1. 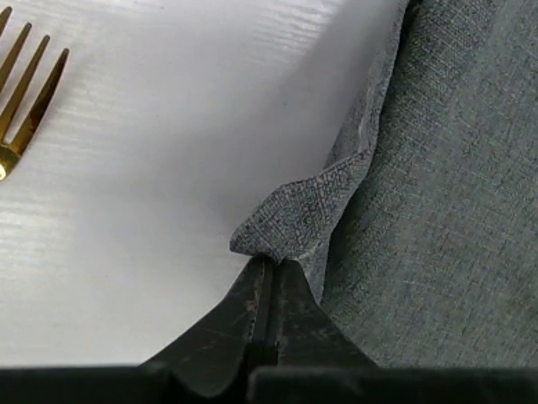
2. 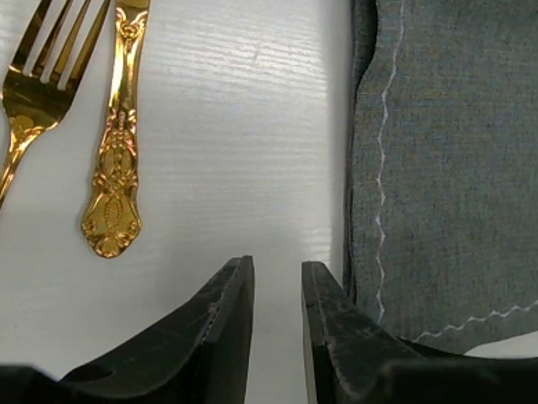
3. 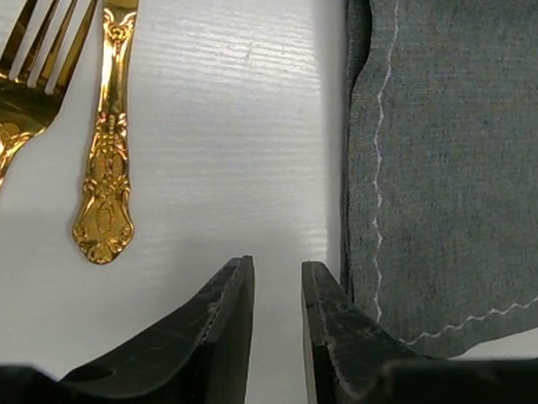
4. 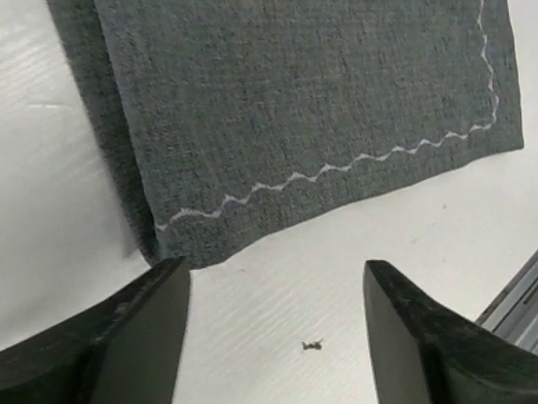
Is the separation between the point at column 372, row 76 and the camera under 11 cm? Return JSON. {"estimate": false}
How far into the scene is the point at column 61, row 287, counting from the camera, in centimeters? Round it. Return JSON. {"estimate_cm": 21}
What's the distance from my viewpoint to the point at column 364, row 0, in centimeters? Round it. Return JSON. {"estimate_cm": 27}
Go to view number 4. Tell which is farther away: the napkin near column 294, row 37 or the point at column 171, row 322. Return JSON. {"estimate": "napkin near column 294, row 37"}
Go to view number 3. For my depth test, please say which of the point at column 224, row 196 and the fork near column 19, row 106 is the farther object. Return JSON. {"estimate": "point at column 224, row 196"}
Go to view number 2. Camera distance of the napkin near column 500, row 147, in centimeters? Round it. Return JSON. {"estimate_cm": 35}
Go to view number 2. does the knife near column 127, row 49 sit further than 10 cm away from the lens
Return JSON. {"estimate": true}
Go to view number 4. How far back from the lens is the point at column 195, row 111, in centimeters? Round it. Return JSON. {"estimate_cm": 23}
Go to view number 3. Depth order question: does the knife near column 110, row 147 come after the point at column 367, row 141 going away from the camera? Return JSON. {"estimate": false}
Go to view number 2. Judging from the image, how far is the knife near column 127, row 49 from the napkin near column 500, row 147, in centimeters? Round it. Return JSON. {"estimate_cm": 24}
